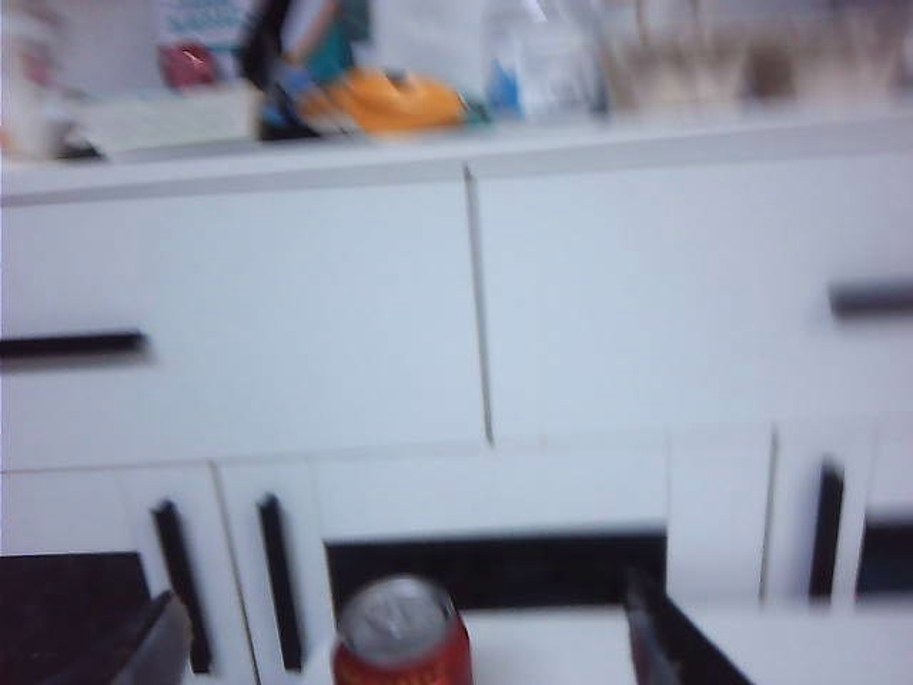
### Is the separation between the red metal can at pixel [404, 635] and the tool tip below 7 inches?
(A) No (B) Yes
A

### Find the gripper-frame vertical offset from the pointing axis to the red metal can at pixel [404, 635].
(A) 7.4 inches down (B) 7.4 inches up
A

